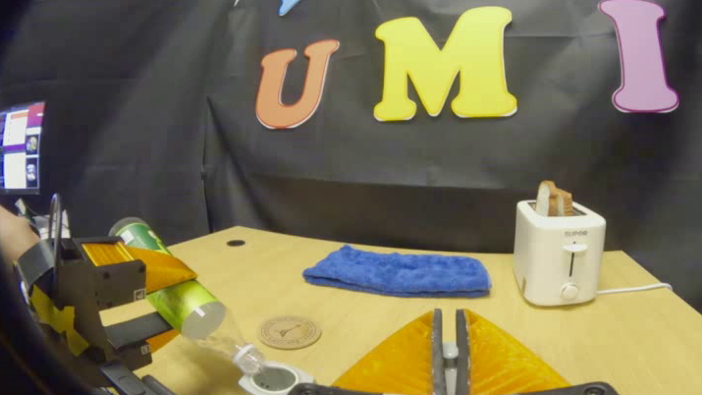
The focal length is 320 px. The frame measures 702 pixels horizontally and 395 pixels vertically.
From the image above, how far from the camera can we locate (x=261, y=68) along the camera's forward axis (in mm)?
1062

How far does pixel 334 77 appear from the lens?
0.888m

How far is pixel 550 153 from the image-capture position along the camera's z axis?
1.936 ft

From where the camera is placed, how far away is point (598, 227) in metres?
0.367

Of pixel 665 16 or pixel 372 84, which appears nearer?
pixel 665 16

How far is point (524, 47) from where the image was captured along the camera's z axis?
0.579 meters

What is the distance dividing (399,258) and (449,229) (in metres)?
0.171

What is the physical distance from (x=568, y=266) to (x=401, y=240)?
1.600 ft

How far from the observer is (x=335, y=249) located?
859 millimetres

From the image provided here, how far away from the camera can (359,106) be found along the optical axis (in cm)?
84.9

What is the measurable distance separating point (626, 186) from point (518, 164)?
25.7cm

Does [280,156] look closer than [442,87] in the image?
No

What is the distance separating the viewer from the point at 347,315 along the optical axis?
49.3 centimetres

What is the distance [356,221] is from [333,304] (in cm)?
39.5

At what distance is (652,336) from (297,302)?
574mm

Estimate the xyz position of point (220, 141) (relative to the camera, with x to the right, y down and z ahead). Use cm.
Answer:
(-53.5, -23.9, 120.1)

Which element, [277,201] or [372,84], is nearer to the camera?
[372,84]

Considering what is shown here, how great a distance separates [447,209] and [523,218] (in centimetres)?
25.5

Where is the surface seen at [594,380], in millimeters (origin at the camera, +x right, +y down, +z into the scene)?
(244, 238, 223)

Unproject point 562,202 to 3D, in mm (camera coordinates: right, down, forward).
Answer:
(352, 10, 461)

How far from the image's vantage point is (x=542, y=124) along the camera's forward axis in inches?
23.06

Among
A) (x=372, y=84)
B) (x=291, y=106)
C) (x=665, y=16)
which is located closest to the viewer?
(x=665, y=16)

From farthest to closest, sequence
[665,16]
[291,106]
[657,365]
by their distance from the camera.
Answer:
1. [291,106]
2. [665,16]
3. [657,365]
